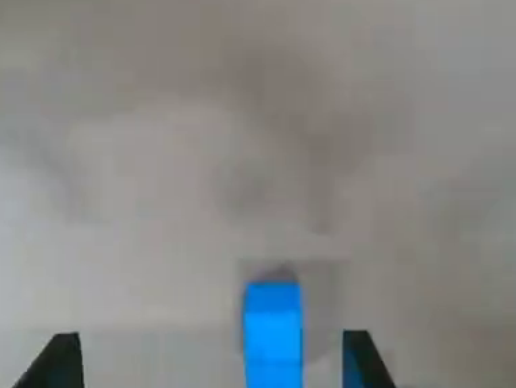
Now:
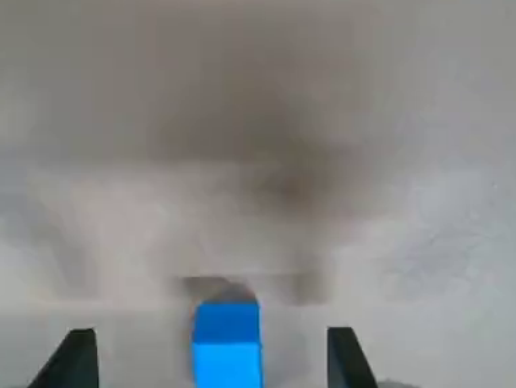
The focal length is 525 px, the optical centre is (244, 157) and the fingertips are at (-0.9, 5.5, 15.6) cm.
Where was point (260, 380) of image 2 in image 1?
[299, 353]
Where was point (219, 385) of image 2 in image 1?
[263, 356]
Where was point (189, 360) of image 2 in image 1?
[238, 333]
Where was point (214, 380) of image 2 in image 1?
[259, 352]
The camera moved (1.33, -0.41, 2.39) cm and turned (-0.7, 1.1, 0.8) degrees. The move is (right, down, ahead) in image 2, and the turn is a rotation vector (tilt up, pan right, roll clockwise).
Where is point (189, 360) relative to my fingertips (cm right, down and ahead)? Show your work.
In image 1: (238, 333)
Lens distortion: small
With the camera's turn undone = (238, 333) rotated by (0.7, -1.1, -0.8) degrees = (230, 326)
Shift in x = 230 − 189 = 41 px
Pixels from centre = 230 − 244 = -14 px
Depth = (focal length × move right − pixels from centre × move ahead) / shift = (525 × 1.33 − (-14) × 2.39) / 41 = (698.25 − (-33.46)) / 41 = 731.71 / 41 = 17.8 cm
Right of the camera = (x − centre x) × depth / focal length = (189 − 244) × 17.8 / 525 = -1.9 cm
Down from the camera = (y − centre y) × depth / focal length = (360 − 157) × 17.8 / 525 = 6.9 cm
From the fingertips = (right, down, depth) − fingertips = (-1.9, 6.9, 17.8) − (-0.9, 5.5, 15.6) = (-1.0, 1.4, 2.2) cm
Between the fingers? no
